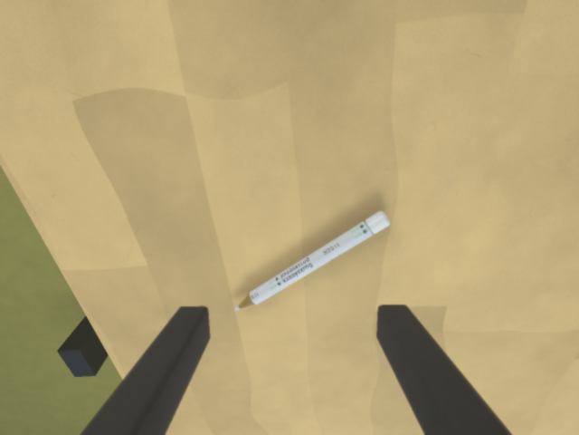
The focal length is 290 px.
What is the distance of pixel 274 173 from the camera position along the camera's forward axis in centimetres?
13.8

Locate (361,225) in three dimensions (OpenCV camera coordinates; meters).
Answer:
(0.036, 0.004, 0.145)

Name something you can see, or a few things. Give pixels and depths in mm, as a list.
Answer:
- pen (317,258): 151 mm

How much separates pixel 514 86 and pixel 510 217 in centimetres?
6.3

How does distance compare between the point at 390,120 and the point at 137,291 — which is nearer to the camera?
the point at 390,120

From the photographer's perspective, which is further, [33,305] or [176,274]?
[33,305]

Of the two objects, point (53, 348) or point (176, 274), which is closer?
point (176, 274)

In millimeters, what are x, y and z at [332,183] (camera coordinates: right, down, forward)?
(21, -16, 140)

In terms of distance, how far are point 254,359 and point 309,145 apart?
15.1 centimetres

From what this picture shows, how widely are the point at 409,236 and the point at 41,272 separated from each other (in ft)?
5.142

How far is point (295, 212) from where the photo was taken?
5.80 inches

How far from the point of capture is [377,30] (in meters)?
0.111

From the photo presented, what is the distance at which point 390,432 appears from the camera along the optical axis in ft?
0.796

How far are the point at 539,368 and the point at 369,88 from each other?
8.93 inches

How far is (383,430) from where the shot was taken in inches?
9.51

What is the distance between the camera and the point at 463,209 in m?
0.146

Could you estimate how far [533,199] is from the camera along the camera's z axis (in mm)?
143

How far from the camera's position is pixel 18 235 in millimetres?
1147
